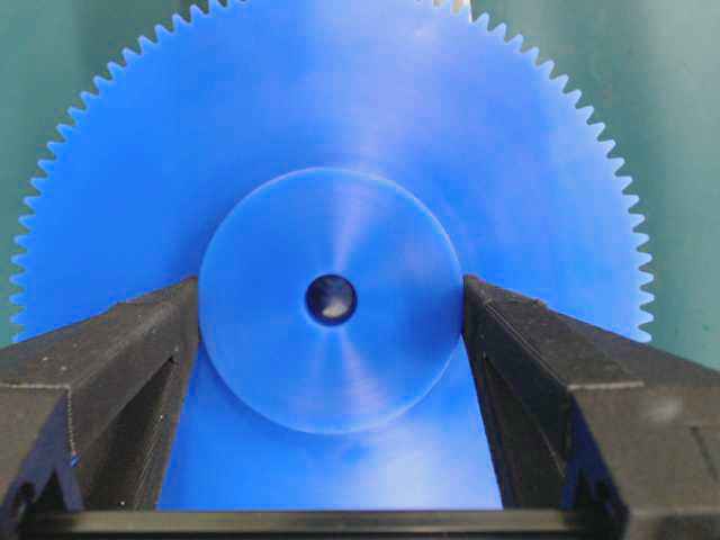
Of the spot at pixel (485,171) and the spot at pixel (678,272), the shallower in depth is the spot at pixel (485,171).
The spot at pixel (576,41) is more remote from the camera than the spot at pixel (443,135) by 8.3 centimetres.
Seen from the camera, the spot at pixel (653,168) lies at a depth of 24.3 centimetres.
Checking the spot at pixel (105,245) against the spot at pixel (703,234), the farther from the camera turns out to be the spot at pixel (703,234).
The spot at pixel (678,272) and the spot at pixel (653,168) sit about 3.7 centimetres from each other.
Going straight from the spot at pixel (576,41) to the spot at pixel (703,234) covers 8.0 centimetres.
